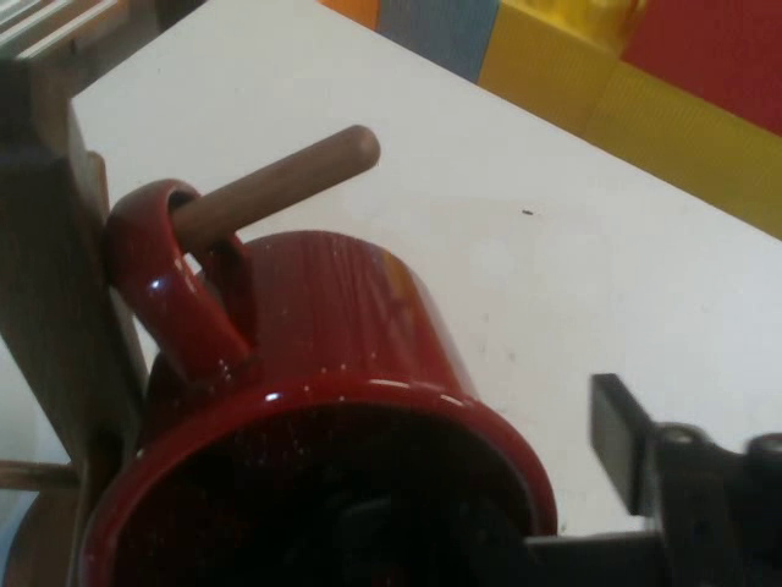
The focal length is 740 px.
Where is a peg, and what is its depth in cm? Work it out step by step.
Pixel: (275, 186)
Edge pixels: (176, 236), (375, 137)
Size in pixels = sqrt((375 - 176)**2 + (236 - 137)**2) = 222 px
Physical size ~ 4.5 cm
Distance from the camera = focal length * physical size / size in pixels = 740 * 4.5 / 222 = 15.0 cm
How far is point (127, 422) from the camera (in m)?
0.198
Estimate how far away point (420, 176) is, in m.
0.562
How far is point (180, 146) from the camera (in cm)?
53.9
